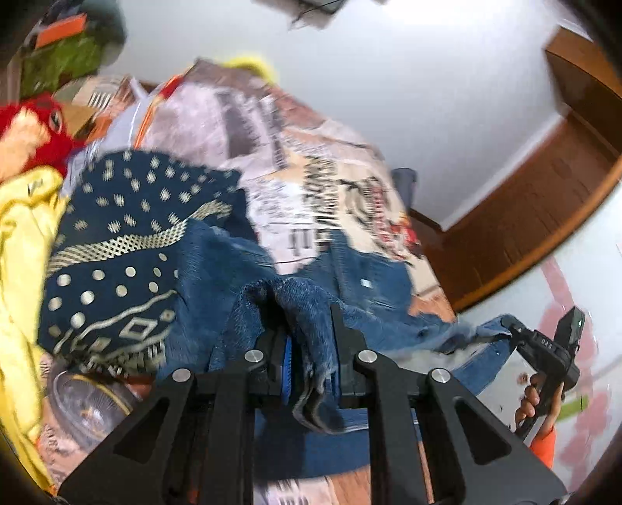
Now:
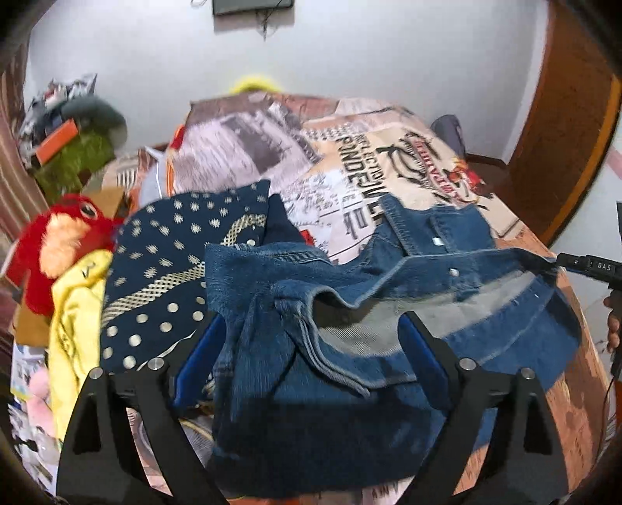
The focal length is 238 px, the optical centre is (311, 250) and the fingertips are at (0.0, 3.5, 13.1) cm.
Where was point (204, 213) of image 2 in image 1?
[177, 183]
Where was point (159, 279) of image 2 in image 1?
[122, 237]
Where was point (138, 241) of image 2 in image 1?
[107, 186]
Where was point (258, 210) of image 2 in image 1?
[227, 199]
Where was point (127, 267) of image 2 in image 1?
[90, 211]
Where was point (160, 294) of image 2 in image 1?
[120, 253]
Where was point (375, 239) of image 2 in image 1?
[315, 264]
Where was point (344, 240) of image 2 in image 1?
[285, 253]
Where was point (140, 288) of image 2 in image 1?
[101, 241]
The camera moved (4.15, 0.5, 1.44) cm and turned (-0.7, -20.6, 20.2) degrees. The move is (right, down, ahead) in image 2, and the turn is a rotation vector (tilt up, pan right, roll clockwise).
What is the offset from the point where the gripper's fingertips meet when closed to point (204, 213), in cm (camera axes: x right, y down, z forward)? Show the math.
Match in image 1: (177, 183)
Lens distortion: too large to triangulate
Estimated depth ≈ 23.8 cm
Right of the camera ≈ -11.6 cm
Down from the camera ≈ -4.0 cm
Offset = (right, down, depth) − fingertips = (-11.6, -4.0, 23.8) − (0.0, 3.5, 13.1) = (-11.6, -7.5, 10.7) cm
Would the fingertips close on that exact spot? no
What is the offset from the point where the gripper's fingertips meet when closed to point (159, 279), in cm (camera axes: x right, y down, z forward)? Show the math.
Match in image 1: (122, 237)
Lens distortion: too large to triangulate
Estimated depth ≈ 16.1 cm
Right of the camera ≈ -12.1 cm
Down from the camera ≈ 2.4 cm
Offset = (right, down, depth) − fingertips = (-12.1, 2.4, 16.1) − (0.0, 3.5, 13.1) = (-12.1, -1.1, 3.0) cm
Would the fingertips close on that exact spot? no
